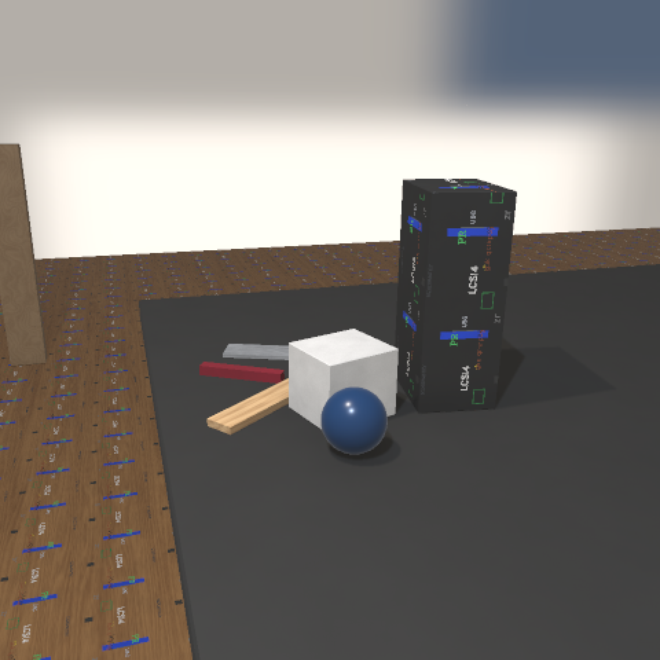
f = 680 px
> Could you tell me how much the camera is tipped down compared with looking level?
about 19°
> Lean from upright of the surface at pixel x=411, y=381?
about 0°
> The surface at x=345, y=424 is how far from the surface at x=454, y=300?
about 16.3 centimeters
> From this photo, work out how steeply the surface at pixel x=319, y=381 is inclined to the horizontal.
about 90°
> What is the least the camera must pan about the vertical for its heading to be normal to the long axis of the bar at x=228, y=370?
about 13°
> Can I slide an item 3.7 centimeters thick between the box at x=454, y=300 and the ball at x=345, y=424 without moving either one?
yep
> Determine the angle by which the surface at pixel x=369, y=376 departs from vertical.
about 0°
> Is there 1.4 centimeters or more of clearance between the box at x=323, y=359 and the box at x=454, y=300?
yep
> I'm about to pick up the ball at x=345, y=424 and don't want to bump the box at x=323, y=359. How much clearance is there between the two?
about 0.6 centimeters
